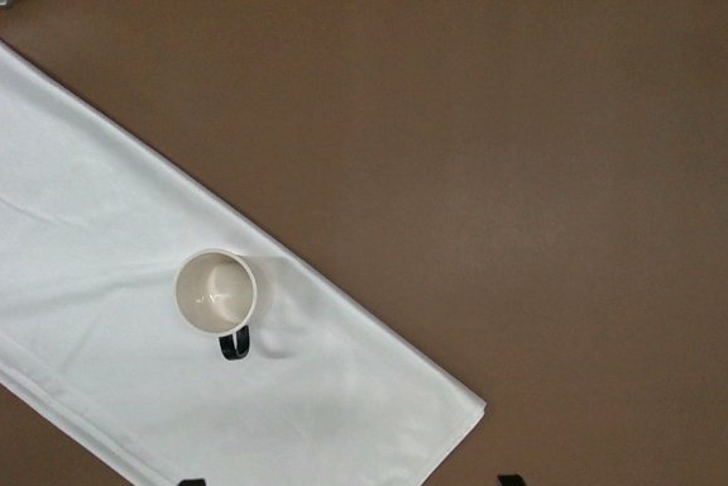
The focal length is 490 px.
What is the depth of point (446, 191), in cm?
46.1
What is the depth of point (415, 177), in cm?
46.3
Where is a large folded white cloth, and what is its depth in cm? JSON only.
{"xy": [105, 366], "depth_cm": 50.4}
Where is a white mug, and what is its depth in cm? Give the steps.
Pixel: (216, 291)
Endpoints: (175, 281), (256, 316)
Size in the image = √((256 - 175)² + (316 - 281)²) = 88 px
Physical size ≈ 8.2 cm
Depth = focal length × physical size / size in the image = 490 × 8.2 / 88 = 45.7 cm
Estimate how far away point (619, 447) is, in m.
0.47
